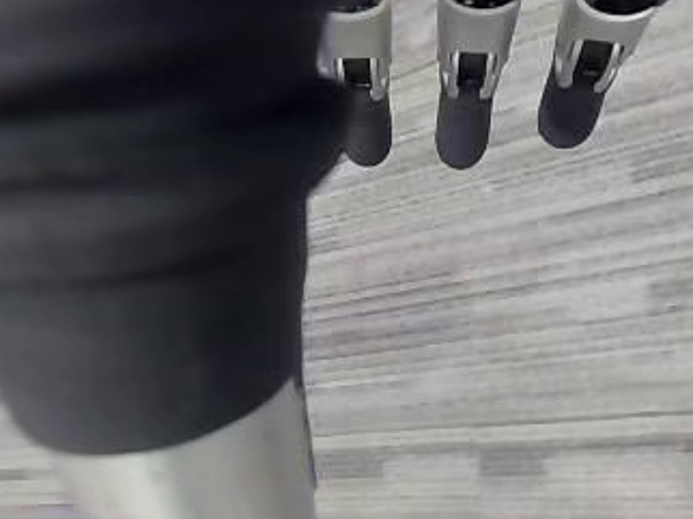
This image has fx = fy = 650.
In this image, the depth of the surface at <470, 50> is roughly 141mm.
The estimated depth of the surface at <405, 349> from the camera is 684mm.
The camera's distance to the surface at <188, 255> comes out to 50mm.
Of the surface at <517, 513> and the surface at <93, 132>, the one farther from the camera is the surface at <517, 513>.
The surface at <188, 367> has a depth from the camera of 53mm.
